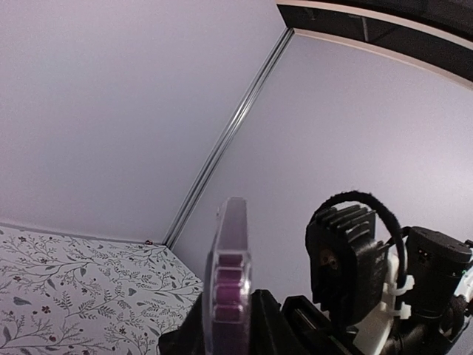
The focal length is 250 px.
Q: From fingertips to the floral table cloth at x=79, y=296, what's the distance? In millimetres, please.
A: I'd put it at 444 millimetres.
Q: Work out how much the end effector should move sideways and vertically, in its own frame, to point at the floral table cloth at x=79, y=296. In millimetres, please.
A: You'd move 294 millimetres left and 283 millimetres down.
